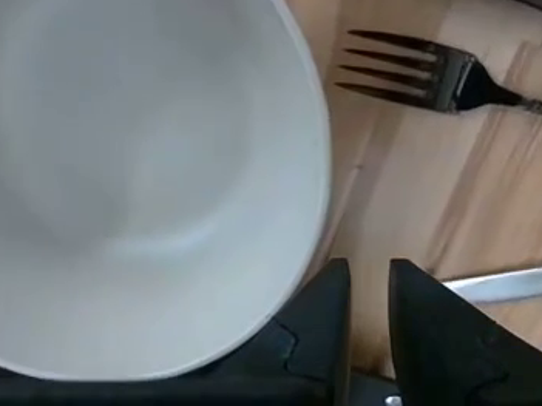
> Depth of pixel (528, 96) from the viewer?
0.191 metres.
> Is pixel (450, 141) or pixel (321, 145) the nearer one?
Pixel (321, 145).
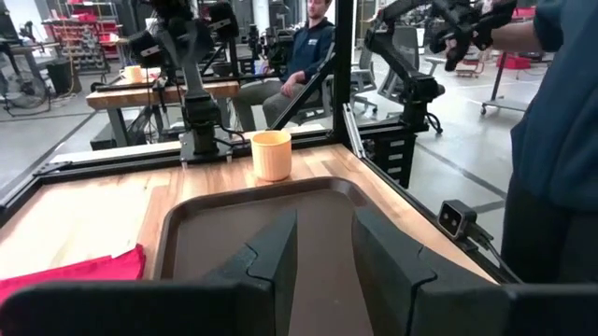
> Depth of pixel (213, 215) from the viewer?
0.550 metres.
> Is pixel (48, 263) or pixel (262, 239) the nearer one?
Pixel (262, 239).
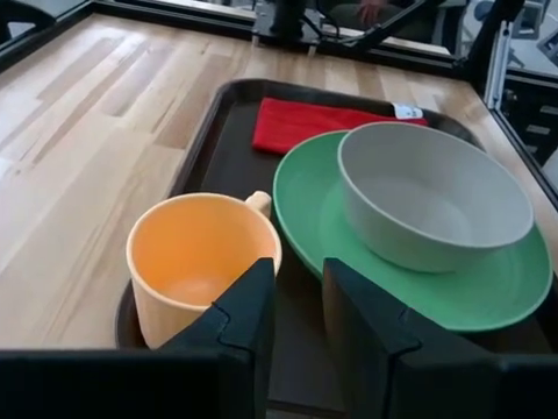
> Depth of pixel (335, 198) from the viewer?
0.392 metres.
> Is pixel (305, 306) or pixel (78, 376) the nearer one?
Pixel (78, 376).
